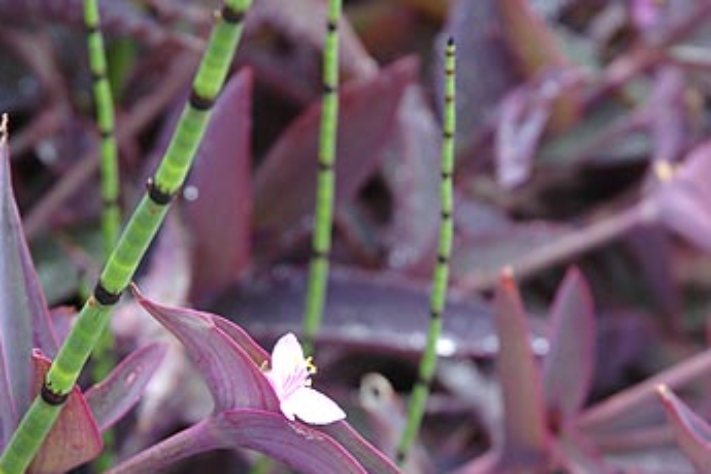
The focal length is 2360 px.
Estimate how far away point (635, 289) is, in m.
1.32
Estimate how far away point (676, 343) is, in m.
1.29
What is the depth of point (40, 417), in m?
0.73
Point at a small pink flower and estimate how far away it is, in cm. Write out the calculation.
Pixel: (299, 386)
Edges: (275, 345), (322, 425)
Size in the image = √((322 - 275)² + (425 - 345)²) = 93 px
Actual size ≈ 2.9 cm
Depth = focal length × actual size / size in the image = 2360 × 2.9 / 93 = 73.6 cm
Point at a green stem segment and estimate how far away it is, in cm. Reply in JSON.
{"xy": [324, 147], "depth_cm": 93.2}
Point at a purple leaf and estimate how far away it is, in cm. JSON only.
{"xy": [306, 442], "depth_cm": 72.6}
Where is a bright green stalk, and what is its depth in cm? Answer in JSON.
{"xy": [128, 238], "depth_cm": 70.0}
